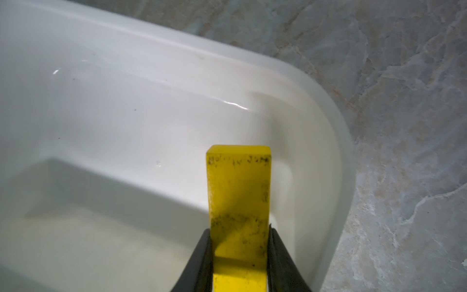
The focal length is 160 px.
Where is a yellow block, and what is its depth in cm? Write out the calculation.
Pixel: (239, 165)
Edge pixels: (210, 218), (268, 218)
Size in the image = 268 - 210 = 58 px
Real size ~ 2.7 cm
Depth = focal length * real size / size in the image = 160 * 2.7 / 58 = 7.4 cm
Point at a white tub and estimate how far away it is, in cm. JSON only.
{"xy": [122, 94], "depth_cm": 13.8}
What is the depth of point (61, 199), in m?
0.16
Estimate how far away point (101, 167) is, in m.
0.15
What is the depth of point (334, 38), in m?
0.13
